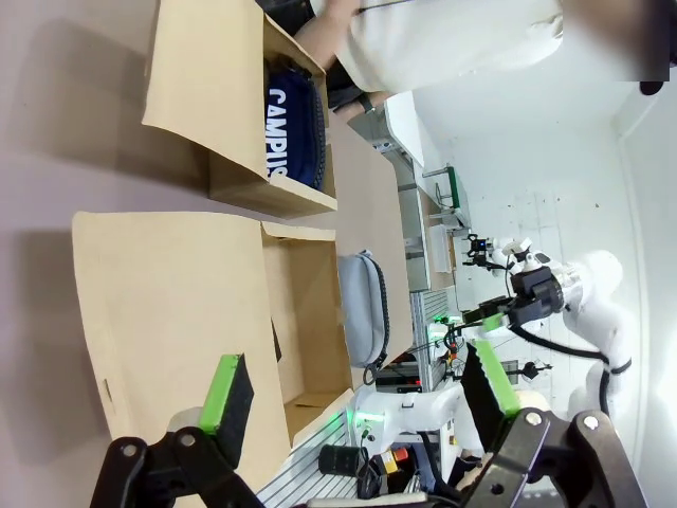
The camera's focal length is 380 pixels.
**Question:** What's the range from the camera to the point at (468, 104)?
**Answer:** ~10 ft.

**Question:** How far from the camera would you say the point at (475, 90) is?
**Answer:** ~9 ft.

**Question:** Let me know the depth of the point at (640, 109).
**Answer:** ~8 ft.

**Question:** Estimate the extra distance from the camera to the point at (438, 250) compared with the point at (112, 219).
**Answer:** ~6 ft.

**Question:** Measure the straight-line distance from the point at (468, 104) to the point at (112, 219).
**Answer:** ~11 ft.

